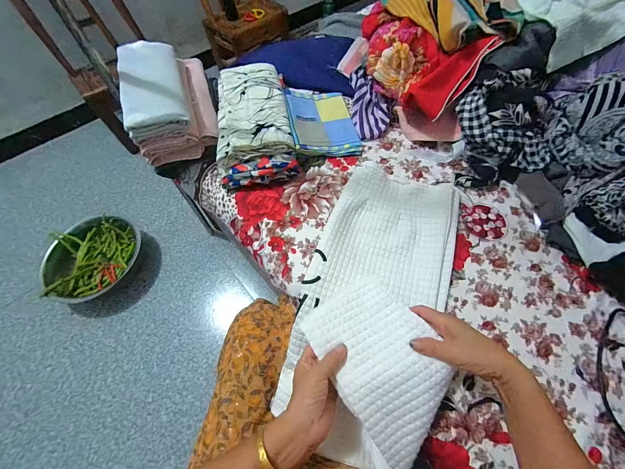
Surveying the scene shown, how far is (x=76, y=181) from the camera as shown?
3.722 ft

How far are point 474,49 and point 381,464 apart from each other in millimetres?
739

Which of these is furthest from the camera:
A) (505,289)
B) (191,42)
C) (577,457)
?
(191,42)

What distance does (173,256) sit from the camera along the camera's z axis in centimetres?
98.2

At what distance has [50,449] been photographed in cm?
71.5

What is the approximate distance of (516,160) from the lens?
0.509 metres

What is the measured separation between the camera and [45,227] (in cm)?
102.0

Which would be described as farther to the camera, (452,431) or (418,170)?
(418,170)

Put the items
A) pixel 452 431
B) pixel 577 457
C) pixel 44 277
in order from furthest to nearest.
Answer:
pixel 44 277
pixel 452 431
pixel 577 457

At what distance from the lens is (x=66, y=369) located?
0.814 m

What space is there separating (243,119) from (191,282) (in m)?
0.637

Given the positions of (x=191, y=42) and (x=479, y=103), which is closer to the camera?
(x=479, y=103)

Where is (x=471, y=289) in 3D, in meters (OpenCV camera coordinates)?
(0.269, 0.093, 0.444)

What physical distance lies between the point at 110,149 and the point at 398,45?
1271mm

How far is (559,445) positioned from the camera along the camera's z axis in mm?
263

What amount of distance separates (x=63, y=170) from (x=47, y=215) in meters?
0.229

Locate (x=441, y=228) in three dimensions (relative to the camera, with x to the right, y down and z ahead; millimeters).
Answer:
(233, -11, 477)

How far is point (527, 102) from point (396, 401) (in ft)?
1.750

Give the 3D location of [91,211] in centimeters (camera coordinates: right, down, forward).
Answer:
(-89.5, -9.4, 107.3)

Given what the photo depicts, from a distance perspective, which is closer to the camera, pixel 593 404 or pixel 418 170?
pixel 593 404

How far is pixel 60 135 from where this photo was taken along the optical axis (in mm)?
1265

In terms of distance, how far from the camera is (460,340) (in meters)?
0.335

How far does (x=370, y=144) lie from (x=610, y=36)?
47.0 centimetres
